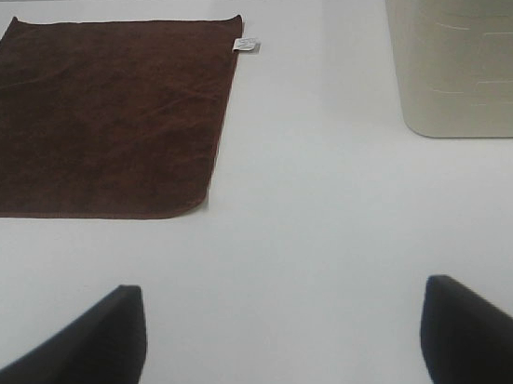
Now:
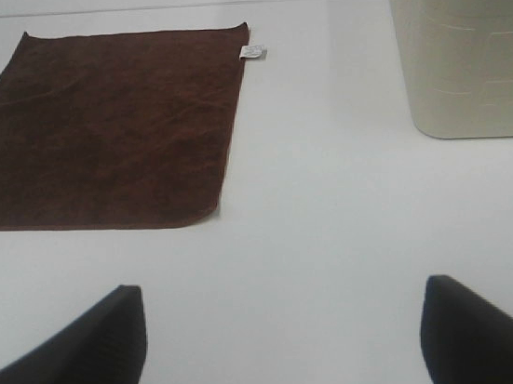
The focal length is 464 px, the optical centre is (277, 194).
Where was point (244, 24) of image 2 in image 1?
[238, 17]
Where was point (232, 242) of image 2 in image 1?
[219, 235]
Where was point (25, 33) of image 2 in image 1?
[15, 18]
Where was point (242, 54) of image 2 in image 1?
[235, 46]
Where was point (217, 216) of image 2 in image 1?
[205, 208]
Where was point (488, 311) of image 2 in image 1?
on the gripper
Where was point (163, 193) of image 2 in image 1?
[151, 184]
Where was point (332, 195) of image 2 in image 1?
[322, 191]
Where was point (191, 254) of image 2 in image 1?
[177, 246]
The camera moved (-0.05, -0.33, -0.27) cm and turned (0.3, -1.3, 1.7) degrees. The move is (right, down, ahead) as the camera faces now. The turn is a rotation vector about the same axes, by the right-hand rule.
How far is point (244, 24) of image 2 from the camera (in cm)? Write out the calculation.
In image 1: (238, 17)
Lens distortion: small
With the camera's turn undone = (238, 17) rotated by (-0.3, 1.3, -1.7) degrees = (243, 21)
Parallax in y = 21 - 24 = -3 px, too small to triangulate
Estimated depth ~ 61.8 cm
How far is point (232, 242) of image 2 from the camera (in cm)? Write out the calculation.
In image 1: (219, 235)
Lens distortion: small
With the camera's turn undone = (219, 235) rotated by (-0.3, 1.3, -1.7) degrees = (231, 239)
Parallax in y = 239 - 242 = -3 px, too small to triangulate
Estimated depth ~ 41.9 cm
